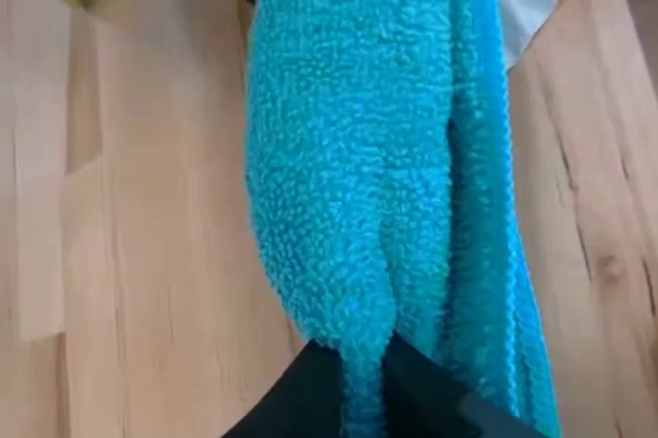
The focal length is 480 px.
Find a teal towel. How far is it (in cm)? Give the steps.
Position in the image: (380, 187)
Edges: (263, 263), (516, 226)
Apparent size = √((516 - 263)² + (263 - 226)²) = 256 px
Physical size ≈ 5.2 cm
Depth = focal length · physical size / apparent size = 480 · 5.2 / 256 = 9.8 cm
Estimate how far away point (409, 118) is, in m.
0.103
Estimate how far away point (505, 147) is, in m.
0.099
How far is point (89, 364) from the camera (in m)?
0.185
